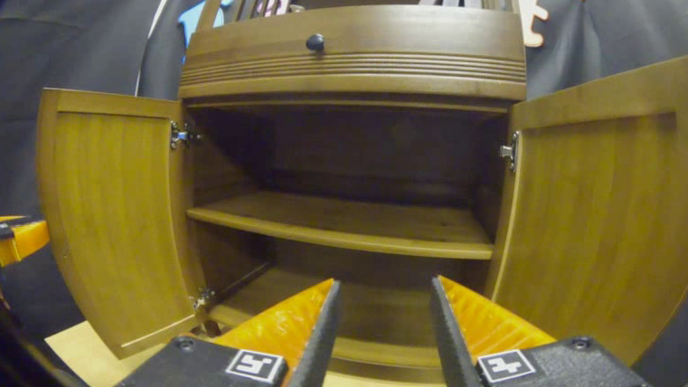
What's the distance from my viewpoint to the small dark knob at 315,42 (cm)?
32.4 centimetres
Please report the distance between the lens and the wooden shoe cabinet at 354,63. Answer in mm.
327 millimetres
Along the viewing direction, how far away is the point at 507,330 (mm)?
83 millimetres
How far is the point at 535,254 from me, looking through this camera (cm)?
24.9 centimetres
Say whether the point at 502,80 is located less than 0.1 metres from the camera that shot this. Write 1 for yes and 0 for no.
0
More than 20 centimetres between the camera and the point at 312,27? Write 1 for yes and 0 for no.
1
